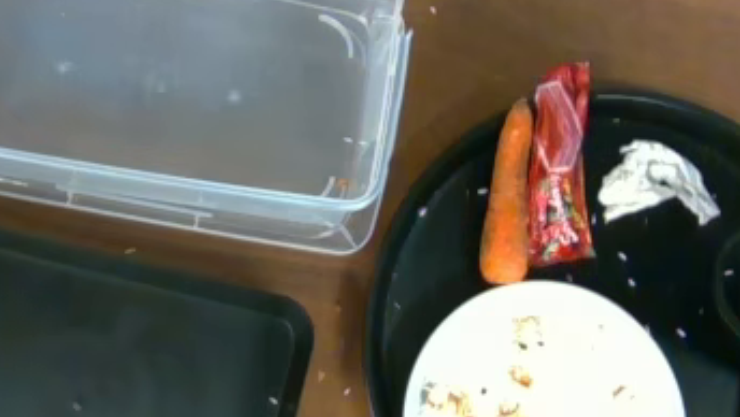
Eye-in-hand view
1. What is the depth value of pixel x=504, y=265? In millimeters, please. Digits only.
461
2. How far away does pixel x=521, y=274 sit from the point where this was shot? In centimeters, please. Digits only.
46.5
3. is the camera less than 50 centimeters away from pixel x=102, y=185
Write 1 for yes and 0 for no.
1
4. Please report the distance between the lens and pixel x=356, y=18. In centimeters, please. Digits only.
51.7
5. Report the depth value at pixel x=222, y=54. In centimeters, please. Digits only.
49.7
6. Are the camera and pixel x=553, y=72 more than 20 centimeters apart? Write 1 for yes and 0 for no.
1
